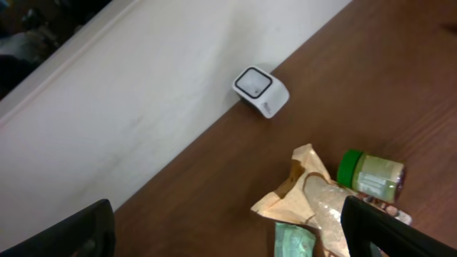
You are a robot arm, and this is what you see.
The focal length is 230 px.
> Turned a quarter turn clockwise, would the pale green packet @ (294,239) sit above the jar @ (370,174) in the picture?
Yes.
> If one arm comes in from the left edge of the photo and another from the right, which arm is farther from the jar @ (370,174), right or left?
Left.
